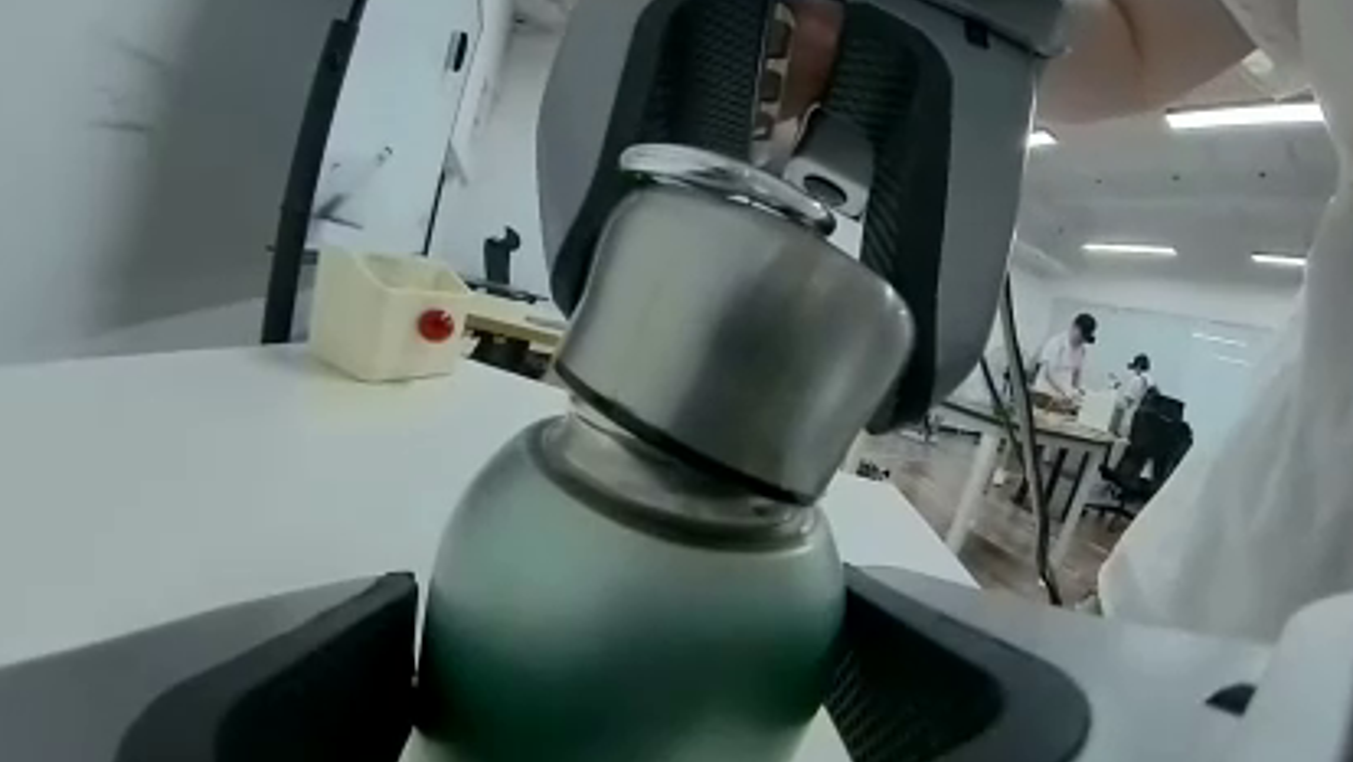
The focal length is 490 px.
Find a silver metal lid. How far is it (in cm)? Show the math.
Position in the image: (733, 318)
Opposite edges: (667, 448), (798, 221)
Size in pixels = √((798 - 667)² + (448 - 221)²) = 262 px
Physical size ≈ 3.7 cm
Depth = focal length · physical size / size in pixels = 490 · 3.7 / 262 = 6.9 cm
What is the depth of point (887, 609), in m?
0.078
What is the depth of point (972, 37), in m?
0.088
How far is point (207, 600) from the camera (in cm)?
12.7
